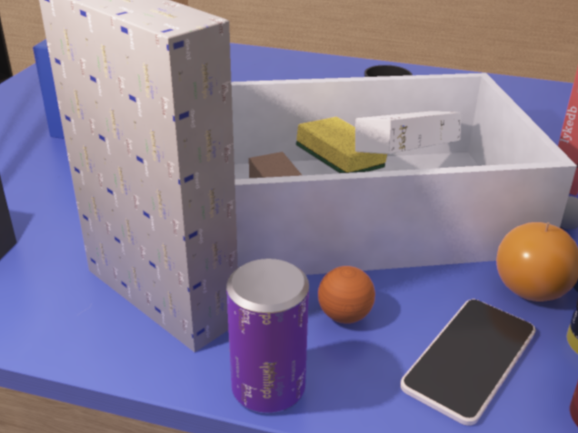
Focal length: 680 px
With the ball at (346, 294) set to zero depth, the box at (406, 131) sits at 11.9 centimetres.
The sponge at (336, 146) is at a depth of 81.1 centimetres.
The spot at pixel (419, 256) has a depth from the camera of 75.8 centimetres.
